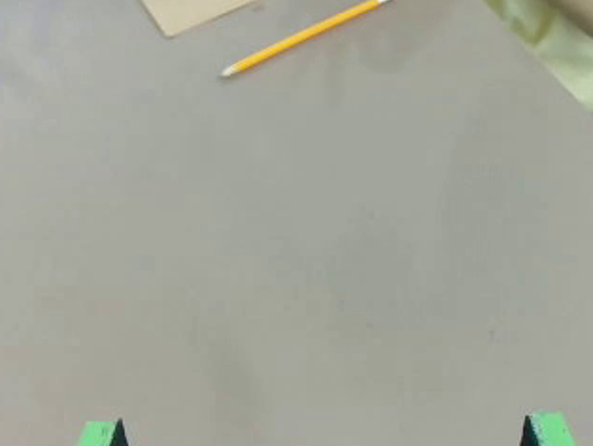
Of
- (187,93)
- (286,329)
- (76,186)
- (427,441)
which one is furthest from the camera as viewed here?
(187,93)

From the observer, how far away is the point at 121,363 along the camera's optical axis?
0.47 metres

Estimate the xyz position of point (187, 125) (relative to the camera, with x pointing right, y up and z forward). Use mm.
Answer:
(-89, 79, 554)

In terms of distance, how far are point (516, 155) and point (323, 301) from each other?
0.20 meters

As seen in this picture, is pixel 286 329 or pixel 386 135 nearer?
pixel 286 329

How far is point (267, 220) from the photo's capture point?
51.5 cm

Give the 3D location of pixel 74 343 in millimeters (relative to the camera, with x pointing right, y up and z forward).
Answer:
(-160, -85, 471)

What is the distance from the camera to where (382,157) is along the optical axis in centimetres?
54.1

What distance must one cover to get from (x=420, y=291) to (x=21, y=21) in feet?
1.47

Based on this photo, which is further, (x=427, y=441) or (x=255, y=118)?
(x=255, y=118)

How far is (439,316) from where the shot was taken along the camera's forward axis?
482 millimetres

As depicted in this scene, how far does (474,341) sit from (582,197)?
6.26 inches

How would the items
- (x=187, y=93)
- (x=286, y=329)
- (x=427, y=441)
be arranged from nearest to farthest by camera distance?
(x=427, y=441) < (x=286, y=329) < (x=187, y=93)

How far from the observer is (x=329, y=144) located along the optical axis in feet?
1.79

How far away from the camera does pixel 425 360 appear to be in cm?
46.8

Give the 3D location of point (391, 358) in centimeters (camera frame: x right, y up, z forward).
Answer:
(6.6, -9.4, 46.8)

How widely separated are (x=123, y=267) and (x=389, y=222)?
20.2 centimetres

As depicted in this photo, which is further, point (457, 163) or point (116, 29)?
point (116, 29)

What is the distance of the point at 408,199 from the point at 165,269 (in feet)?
0.63

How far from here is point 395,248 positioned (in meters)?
0.51

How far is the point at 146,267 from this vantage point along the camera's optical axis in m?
0.50

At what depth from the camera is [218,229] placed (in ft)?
1.68

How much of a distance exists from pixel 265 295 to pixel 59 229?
0.555 feet
